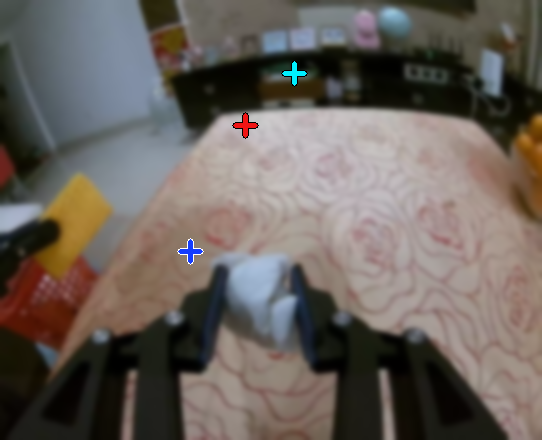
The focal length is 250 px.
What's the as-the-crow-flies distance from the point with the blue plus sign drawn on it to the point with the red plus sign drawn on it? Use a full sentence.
The 3D distance between the point with the blue plus sign drawn on it and the point with the red plus sign drawn on it comes to 32.9 centimetres.

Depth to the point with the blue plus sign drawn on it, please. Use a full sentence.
The distance from the camera to the point with the blue plus sign drawn on it is 26.9 centimetres.

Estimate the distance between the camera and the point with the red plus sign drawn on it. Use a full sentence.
From the viewpoint of this photo, the point with the red plus sign drawn on it is 49.6 centimetres away.

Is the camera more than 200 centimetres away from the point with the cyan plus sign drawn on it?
No

